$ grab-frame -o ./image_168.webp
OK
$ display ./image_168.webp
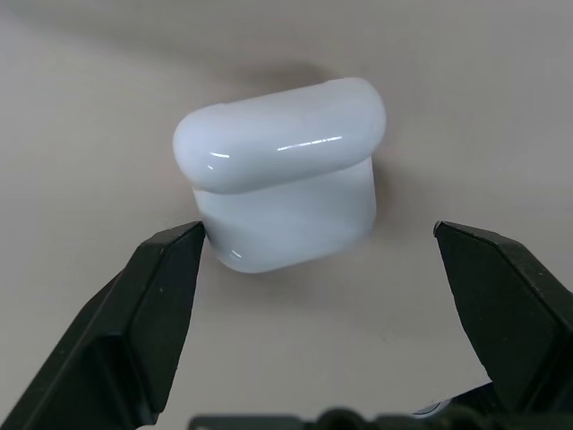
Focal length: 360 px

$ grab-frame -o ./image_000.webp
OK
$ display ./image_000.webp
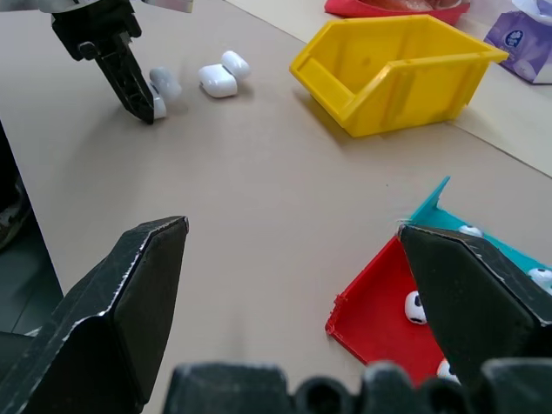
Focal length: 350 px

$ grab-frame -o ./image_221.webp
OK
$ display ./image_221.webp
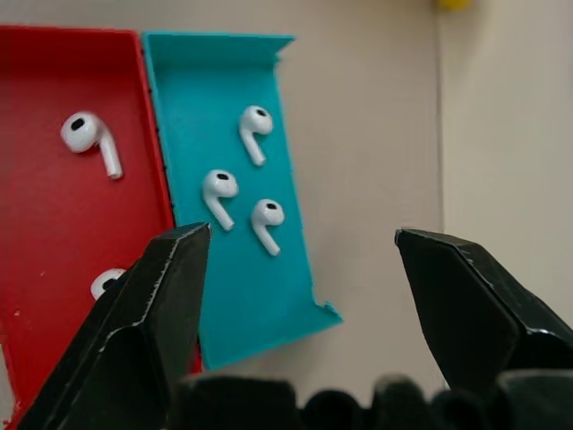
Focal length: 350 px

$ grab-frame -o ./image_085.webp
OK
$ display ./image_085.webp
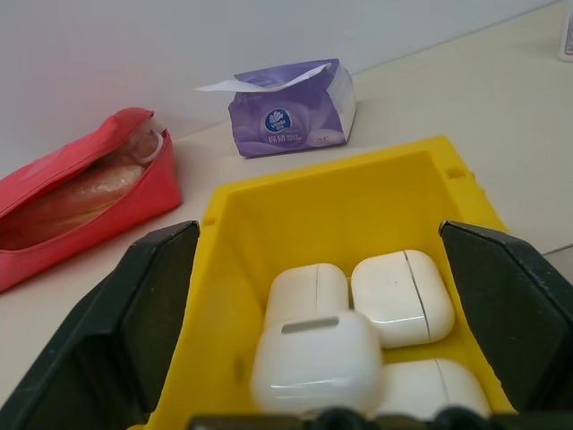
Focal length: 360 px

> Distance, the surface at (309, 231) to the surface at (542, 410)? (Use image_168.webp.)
About 2.3 inches.
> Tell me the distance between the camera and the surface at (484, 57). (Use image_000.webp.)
Its depth is about 12.8 inches.
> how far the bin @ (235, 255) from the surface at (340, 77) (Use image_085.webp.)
I'd say 10.2 inches.
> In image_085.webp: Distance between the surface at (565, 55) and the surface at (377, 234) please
13.1 inches
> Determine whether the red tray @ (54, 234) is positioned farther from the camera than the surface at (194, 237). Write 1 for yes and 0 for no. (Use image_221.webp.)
1
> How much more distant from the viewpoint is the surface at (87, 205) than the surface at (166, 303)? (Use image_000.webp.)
It's 6.5 inches farther away.
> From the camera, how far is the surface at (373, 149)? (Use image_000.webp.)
It's 12.9 inches away.
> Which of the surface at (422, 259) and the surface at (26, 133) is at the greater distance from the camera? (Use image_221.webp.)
the surface at (26, 133)
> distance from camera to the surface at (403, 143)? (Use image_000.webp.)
13.4 inches from the camera.
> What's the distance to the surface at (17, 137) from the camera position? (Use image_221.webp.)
I'd estimate 5.6 inches.
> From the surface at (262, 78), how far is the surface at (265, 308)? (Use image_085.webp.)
Close to 10.7 inches.
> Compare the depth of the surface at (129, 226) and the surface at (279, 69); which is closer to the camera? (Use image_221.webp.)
The nearer one is the surface at (129, 226).
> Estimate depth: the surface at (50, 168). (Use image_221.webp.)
About 5.8 inches from the camera.
